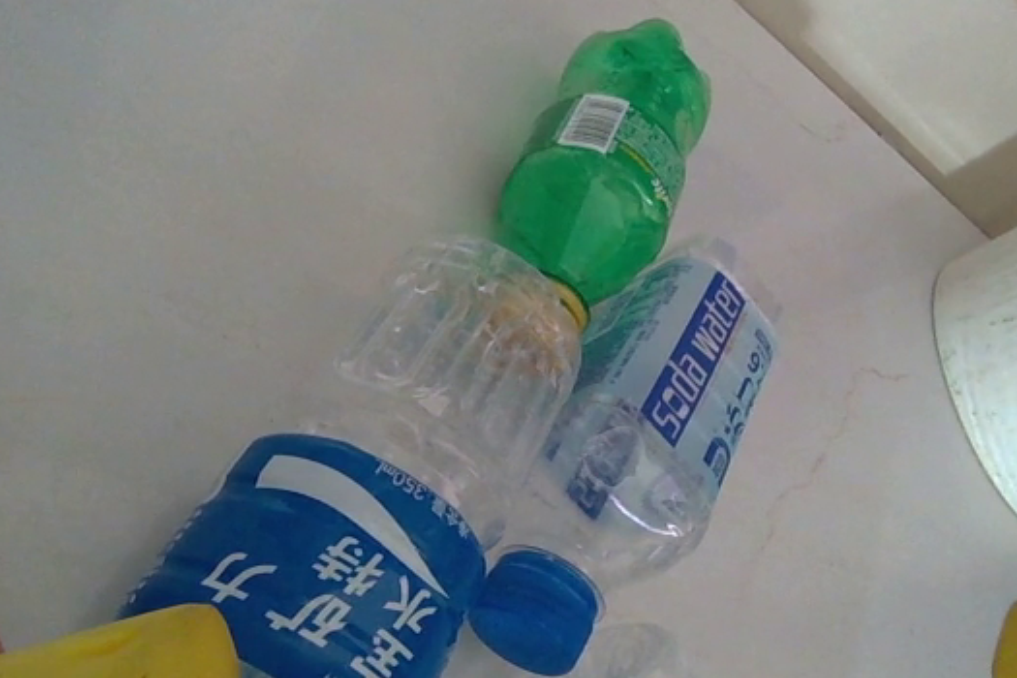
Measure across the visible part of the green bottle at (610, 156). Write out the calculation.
Real span ~ 5.5 cm
Endpoints: (539, 120), (680, 193)
Span in pixels = sqrt((680 - 539)**2 + (193 - 120)**2) = 159 px
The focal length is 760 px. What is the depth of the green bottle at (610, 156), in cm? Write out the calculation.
Distance = focal length * real span / span in pixels = 760 * 5.5 / 159 = 26.3 cm
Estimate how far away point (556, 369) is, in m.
0.203
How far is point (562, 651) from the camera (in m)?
0.194
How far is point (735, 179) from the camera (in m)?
0.413
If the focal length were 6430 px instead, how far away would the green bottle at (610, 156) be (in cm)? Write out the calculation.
Distance = focal length * real span / span in pixels = 6430 * 5.5 / 159 = 222.4 cm
